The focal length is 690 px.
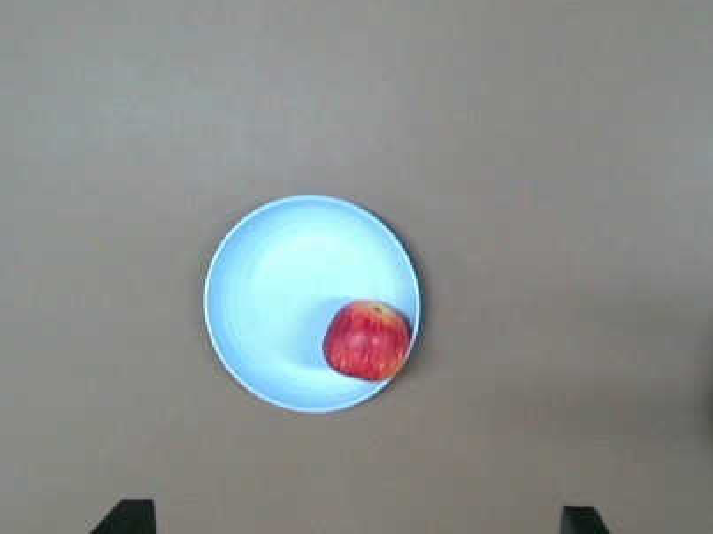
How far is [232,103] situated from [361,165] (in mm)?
133

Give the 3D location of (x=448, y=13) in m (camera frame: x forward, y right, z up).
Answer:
(0.614, 0.083, 0.227)

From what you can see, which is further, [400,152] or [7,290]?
[7,290]

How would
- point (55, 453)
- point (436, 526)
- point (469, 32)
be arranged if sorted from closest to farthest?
point (469, 32), point (436, 526), point (55, 453)

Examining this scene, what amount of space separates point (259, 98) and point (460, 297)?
262 millimetres

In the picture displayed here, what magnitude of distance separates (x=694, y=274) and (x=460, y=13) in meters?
0.32

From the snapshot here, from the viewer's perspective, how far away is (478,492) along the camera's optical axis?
2.137 ft

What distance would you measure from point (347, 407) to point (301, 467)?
77 mm

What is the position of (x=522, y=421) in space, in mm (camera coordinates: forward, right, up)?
(639, 159, -147)

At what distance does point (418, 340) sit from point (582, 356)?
0.15m

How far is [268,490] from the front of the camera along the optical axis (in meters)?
0.68

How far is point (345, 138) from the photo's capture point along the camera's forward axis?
2.086ft

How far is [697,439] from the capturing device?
2.034ft

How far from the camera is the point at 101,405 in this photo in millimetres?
693

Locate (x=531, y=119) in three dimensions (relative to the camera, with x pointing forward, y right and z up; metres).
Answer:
(0.613, 0.158, 0.133)

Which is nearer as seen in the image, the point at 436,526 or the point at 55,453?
the point at 436,526

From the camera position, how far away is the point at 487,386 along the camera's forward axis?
2.102 ft

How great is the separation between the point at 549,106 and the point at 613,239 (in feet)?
0.44

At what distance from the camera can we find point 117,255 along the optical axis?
2.214ft

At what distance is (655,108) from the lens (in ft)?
1.96

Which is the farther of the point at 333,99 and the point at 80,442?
the point at 80,442

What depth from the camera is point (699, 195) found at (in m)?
0.60

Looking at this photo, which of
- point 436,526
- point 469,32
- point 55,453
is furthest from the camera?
point 55,453
